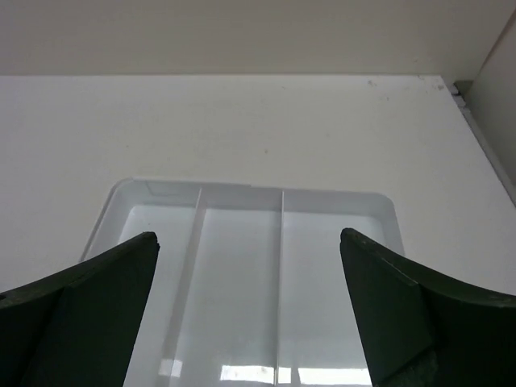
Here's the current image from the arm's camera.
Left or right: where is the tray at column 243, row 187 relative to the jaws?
Left.
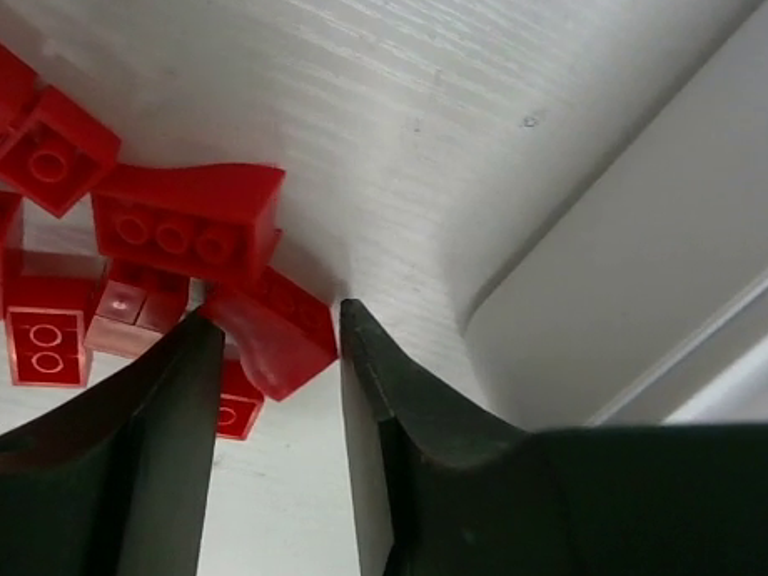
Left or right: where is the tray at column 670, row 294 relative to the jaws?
Right.
